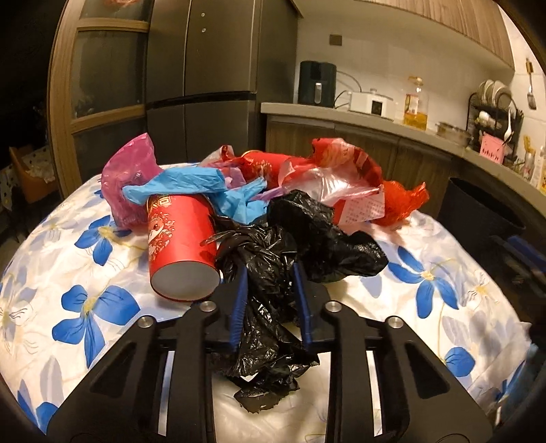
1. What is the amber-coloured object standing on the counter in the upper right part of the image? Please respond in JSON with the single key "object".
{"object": "bottle"}
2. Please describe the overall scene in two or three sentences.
A pile of crumpled plastic bags and wrappers in black, red, pink and blue, together with a red cylindrical container, rests on a table covered with a floral cloth. Dark gripper fingers extend into the view from the bottom edge. Behind the table is a kitchen with a counter holding small appliances, a bottle and a dish rack.
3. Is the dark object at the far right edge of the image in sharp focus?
No, it appears blurred.
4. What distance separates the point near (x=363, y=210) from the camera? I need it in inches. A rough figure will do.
8 inches.
